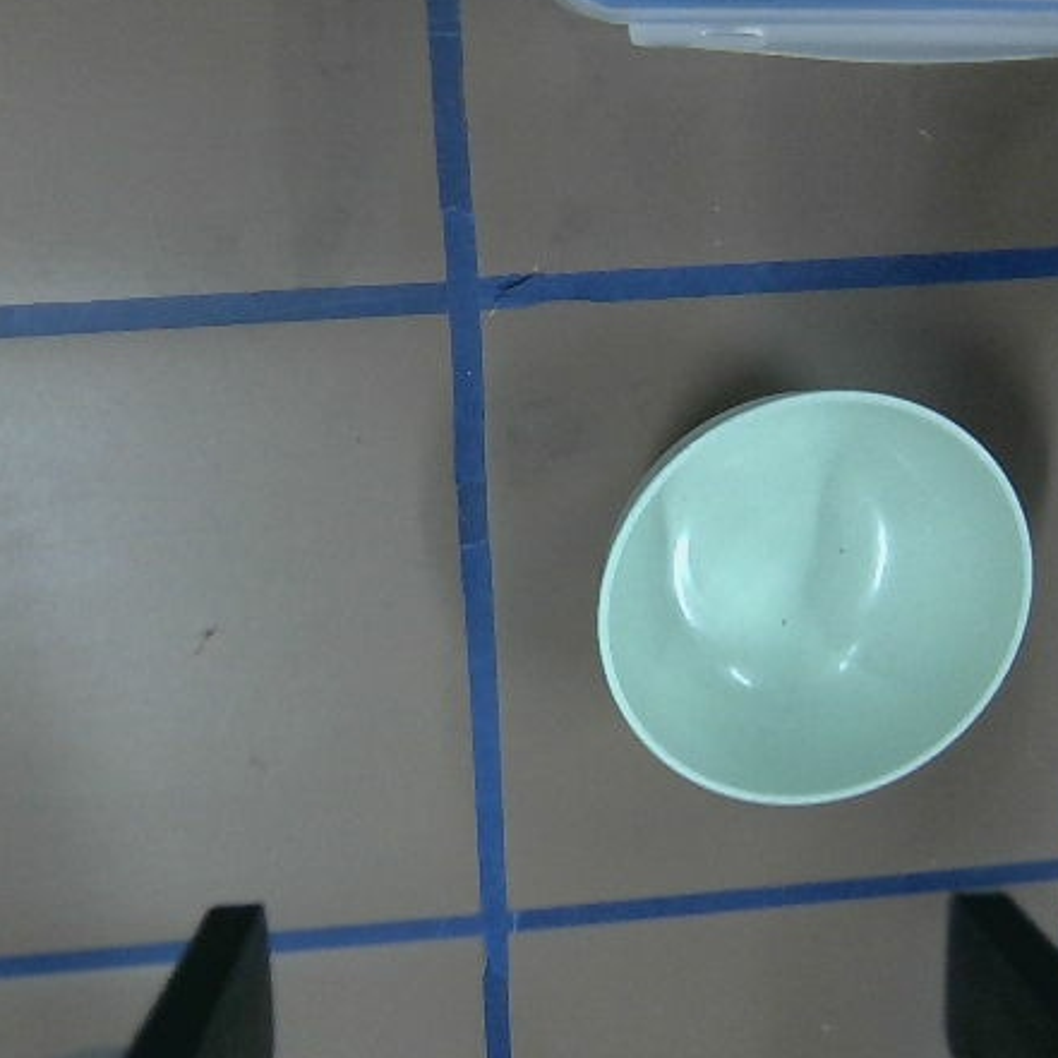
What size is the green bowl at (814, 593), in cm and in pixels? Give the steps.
True size ≈ 13.1 cm
Edges: (600, 597), (1030, 597)
Size in pixels = 1030 − 600 = 430 px
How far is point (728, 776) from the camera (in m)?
0.36
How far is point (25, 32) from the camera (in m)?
0.32
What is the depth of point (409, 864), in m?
0.42
